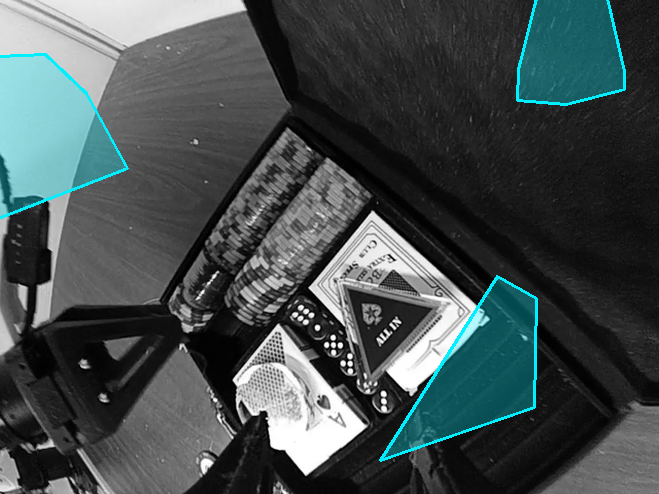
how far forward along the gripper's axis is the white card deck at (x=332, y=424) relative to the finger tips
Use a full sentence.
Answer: Along where the gripper points, the separation between its tips and the white card deck at (x=332, y=424) is 0.075 m.
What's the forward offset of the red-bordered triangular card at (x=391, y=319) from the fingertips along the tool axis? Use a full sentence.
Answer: Counting only the direction the gripper points, the red-bordered triangular card at (x=391, y=319) is ahead of the jaw tips by 0.090 m.
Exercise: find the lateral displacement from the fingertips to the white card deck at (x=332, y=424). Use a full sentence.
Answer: With respect to the gripper tips, the lateral displacement of the white card deck at (x=332, y=424) is 0.003 m left.
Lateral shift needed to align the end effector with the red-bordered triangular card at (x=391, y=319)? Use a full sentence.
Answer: Taken left-right from the claw, the red-bordered triangular card at (x=391, y=319) is located 0.029 m right.
